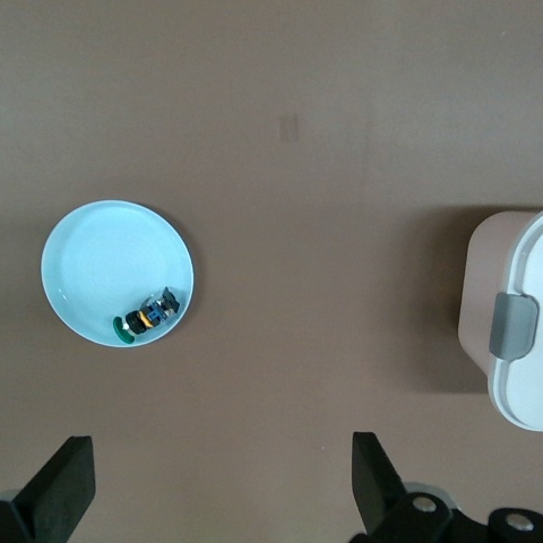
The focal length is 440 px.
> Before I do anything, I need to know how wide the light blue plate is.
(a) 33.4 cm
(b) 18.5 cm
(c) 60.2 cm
(b)
